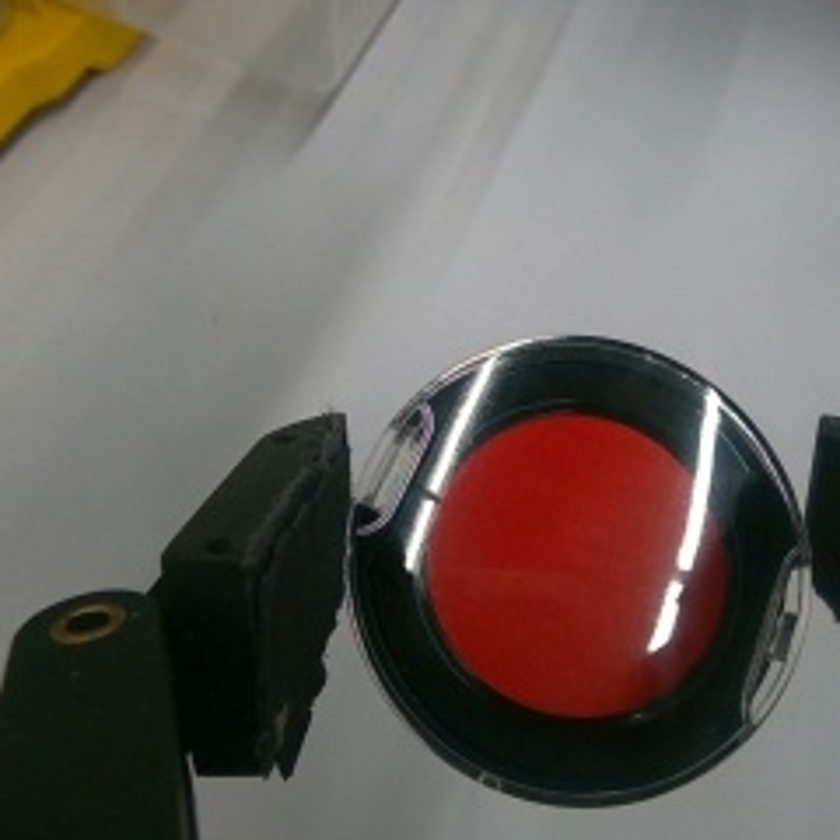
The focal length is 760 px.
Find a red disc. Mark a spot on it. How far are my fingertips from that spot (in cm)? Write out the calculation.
Where the fingertips would meet: pixel (579, 470), depth ~ 11.4 cm
Red disc: pixel (579, 568), depth ~ 8.4 cm
Forward = object depth - fingertip depth = 8.4 - 11.4 = -3.0 cm
Right of the fingertips ~ -0.2 cm
Down from the fingertips ~ 0.9 cm
Distance = sqrt(forward**2 + right**2 + down**2) = sqrt((-3.0)**2 + (-0.2)**2 + 0.9**2) = 3.1 cm
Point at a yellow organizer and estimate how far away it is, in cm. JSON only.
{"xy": [54, 43], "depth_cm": 23.2}
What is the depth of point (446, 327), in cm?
23.1
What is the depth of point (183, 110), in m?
0.257
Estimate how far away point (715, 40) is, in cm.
30.9
